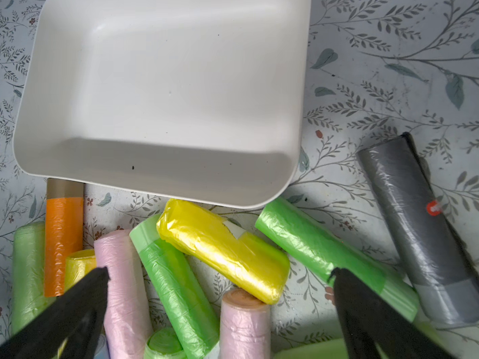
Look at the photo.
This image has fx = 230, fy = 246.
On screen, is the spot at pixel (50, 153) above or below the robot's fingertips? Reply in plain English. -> In the photo, the spot at pixel (50, 153) is above the robot's fingertips.
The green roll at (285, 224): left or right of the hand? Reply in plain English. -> The green roll at (285, 224) lies to the gripper's right.
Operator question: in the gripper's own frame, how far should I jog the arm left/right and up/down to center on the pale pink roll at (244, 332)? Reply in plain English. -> To line the gripper up with the pale pink roll at (244, 332) in its own frame, it should move 0.02 m right and 0.15 m down.
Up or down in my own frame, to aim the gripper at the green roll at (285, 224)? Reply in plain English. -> In the gripper's own frame, pointing straight at the green roll at (285, 224) requires the gripper to move down.
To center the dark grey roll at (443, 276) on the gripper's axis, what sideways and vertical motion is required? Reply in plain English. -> To center the dark grey roll at (443, 276) on the tool axis, the gripper moves 0.18 m right and 0.08 m down.
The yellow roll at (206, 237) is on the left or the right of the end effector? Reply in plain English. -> For alignment with the yellow roll at (206, 237), the direction of travel is left.
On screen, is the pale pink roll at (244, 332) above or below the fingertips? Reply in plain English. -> The pale pink roll at (244, 332) appears below the fingertips in the photo.
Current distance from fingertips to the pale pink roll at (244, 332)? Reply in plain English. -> The straight-line distance between the gripper tips and the pale pink roll at (244, 332) is 0.17 m.
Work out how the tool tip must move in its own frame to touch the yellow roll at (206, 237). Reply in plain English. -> The hand-frame displacement from the fingertips to the yellow roll at (206, 237) is 0.02 m left, 0.09 m down and 0.12 m forward.
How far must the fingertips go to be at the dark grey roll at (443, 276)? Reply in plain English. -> Distance from the claw tips to the dark grey roll at (443, 276) is estimated at 0.21 m.
